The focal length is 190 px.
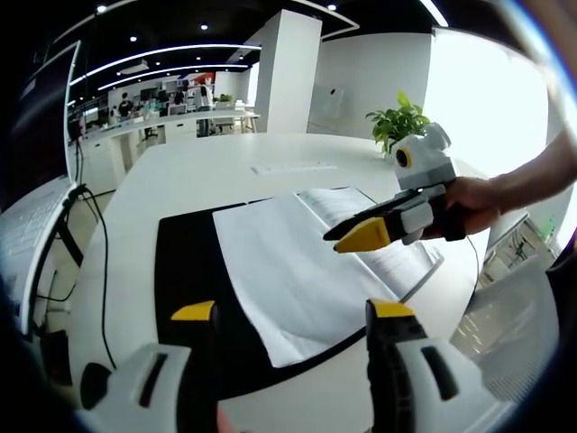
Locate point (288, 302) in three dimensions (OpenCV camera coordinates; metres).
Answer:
(-0.004, 0.103, 0.212)

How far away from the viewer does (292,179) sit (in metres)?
0.511

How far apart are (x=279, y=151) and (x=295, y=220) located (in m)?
0.489

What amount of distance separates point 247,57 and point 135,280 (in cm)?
742.7

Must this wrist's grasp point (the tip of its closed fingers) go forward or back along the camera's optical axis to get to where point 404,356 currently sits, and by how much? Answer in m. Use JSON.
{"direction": "back", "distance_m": 0.068}

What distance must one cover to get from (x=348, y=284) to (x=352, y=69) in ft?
11.528

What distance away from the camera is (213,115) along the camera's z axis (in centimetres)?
210.5

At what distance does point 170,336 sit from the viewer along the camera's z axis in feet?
0.200

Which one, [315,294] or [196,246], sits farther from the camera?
[196,246]

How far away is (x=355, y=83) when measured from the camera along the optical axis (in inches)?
96.59

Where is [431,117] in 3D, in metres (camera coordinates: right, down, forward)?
(1.812, -1.278, 1.712)

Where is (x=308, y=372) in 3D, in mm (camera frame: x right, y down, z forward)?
(17, 157, 144)

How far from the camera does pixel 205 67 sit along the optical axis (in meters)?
4.684

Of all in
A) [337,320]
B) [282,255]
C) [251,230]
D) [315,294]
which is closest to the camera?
[337,320]

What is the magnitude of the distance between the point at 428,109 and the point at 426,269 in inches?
101.98

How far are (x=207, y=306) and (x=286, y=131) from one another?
122.56 inches

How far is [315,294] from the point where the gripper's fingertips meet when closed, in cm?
11.9

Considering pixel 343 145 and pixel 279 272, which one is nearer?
pixel 279 272

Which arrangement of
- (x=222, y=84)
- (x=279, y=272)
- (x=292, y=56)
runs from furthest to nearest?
1. (x=222, y=84)
2. (x=292, y=56)
3. (x=279, y=272)

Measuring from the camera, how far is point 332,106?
2.971 meters

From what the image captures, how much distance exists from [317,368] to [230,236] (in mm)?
231

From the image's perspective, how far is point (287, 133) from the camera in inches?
42.87

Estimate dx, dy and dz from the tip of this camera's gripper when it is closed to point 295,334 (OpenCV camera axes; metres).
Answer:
(0.001, 0.069, 0.063)

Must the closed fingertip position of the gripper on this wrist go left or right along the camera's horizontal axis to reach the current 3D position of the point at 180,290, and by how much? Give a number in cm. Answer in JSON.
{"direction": "left", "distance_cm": 14.6}

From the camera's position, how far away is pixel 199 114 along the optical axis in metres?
2.226

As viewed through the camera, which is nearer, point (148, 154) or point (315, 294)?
point (315, 294)

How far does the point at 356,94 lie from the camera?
251.3cm
